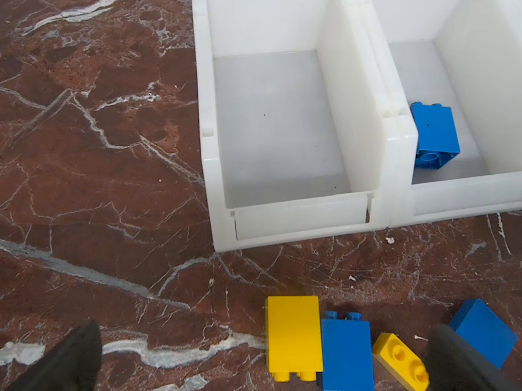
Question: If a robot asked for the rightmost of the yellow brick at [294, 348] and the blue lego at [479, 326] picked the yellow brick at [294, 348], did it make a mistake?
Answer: yes

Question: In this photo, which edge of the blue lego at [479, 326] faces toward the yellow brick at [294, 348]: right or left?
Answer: left

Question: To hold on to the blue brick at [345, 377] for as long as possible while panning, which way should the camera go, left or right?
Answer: right

